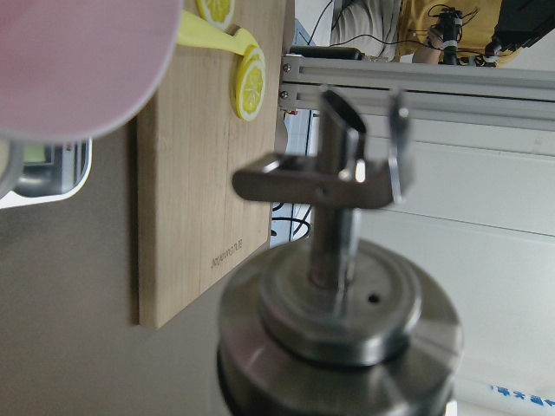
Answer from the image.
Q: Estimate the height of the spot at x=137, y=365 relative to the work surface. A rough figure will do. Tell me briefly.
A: The spot at x=137, y=365 is 0 cm above the work surface.
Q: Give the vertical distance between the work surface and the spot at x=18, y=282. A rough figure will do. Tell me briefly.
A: The spot at x=18, y=282 is 0 cm above the work surface.
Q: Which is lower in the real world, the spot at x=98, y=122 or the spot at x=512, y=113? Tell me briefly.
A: The one that's lower is the spot at x=98, y=122.
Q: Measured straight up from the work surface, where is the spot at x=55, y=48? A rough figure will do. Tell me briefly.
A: Relative to the work surface, the height of the spot at x=55, y=48 is 10 cm.
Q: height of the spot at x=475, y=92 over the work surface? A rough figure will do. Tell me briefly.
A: Measured up from the work surface, the spot at x=475, y=92 is at 22 cm.
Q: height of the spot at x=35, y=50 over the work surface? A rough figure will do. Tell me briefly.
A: Measured up from the work surface, the spot at x=35, y=50 is at 9 cm.
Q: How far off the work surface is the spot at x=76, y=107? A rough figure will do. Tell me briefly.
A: Measured up from the work surface, the spot at x=76, y=107 is at 12 cm.
